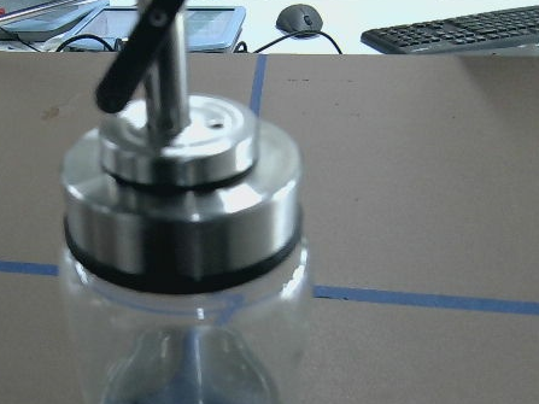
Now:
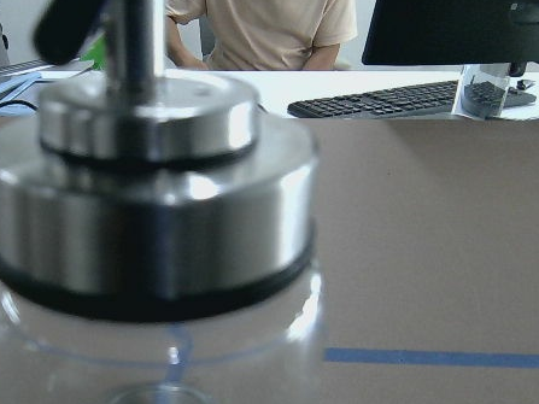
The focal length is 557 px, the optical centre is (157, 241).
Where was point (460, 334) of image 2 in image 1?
[496, 282]
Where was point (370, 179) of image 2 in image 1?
[433, 122]
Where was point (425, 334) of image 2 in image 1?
[461, 281]
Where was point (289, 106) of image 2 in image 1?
[363, 35]
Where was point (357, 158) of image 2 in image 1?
[423, 100]
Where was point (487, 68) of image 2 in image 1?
out of view
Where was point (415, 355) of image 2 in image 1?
[449, 299]
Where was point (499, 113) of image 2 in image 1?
out of view
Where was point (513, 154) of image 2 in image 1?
out of view
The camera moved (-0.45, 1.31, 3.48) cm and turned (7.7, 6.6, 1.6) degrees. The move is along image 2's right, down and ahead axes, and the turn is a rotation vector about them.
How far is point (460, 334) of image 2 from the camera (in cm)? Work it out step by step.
Match in image 1: (496, 282)
Lens distortion: small
Corrected for the turn = (496, 282) rotated by (-7.7, -6.6, -1.6) degrees = (420, 345)
Shift in x = 420 - 460 = -40 px
Pixels from centre = 420 - 157 = 263 px
Depth = (focal length * move right - pixels from centre * move ahead) / shift = (557 * (-0.45) - 263 * 3.48) / (-40) = (-250.65 - 915.24) / (-40) = -1165.89 / (-40) = 29.1 cm
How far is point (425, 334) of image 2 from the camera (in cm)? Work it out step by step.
Match in image 1: (461, 281)
Lens distortion: small
Corrected for the turn = (461, 281) rotated by (-7.7, -6.6, -1.6) degrees = (389, 346)
Shift in x = 389 - 425 = -36 px
Pixels from centre = 389 - 157 = 232 px
Depth = (focal length * move right - pixels from centre * move ahead) / shift = (557 * (-0.45) - 232 * 3.48) / (-36) = (-250.65 - 807.36) / (-36) = -1058.01 / (-36) = 29.4 cm
